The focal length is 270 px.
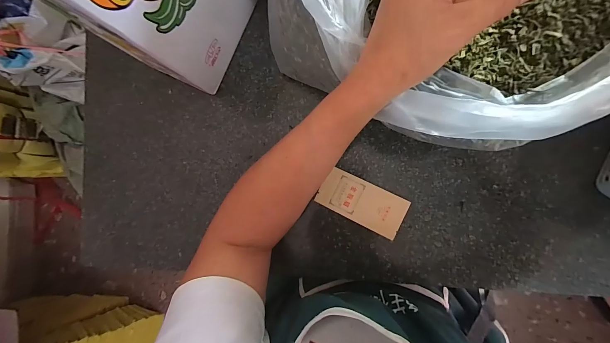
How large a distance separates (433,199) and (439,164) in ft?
0.15

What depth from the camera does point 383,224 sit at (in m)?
0.34

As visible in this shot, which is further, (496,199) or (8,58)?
(8,58)

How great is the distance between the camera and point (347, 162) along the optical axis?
0.35 m

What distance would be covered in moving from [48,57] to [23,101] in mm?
375

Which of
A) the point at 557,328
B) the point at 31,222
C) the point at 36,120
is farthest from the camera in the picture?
the point at 31,222

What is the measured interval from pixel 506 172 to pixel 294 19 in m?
0.31

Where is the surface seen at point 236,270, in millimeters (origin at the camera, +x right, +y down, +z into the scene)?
(-70, 100, 272)

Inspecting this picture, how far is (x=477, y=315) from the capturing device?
0.37 m

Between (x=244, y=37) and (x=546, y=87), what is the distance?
0.34 meters

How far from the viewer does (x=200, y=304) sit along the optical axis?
236 millimetres

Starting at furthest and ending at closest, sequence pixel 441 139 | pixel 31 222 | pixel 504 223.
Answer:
pixel 31 222
pixel 504 223
pixel 441 139

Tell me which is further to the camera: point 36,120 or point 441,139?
point 36,120

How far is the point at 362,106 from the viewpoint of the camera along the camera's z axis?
220 millimetres

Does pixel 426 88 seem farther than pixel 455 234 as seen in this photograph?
No

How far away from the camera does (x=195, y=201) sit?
0.38 m

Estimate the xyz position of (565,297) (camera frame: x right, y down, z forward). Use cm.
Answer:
(97.3, 47.2, 100.5)

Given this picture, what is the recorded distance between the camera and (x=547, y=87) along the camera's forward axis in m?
0.21

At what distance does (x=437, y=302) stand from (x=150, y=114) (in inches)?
18.81

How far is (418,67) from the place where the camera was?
19.2 cm

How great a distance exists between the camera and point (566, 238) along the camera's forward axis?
321mm

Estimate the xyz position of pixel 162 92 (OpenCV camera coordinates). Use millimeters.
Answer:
(-201, -112, 381)

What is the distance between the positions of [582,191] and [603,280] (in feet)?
0.35
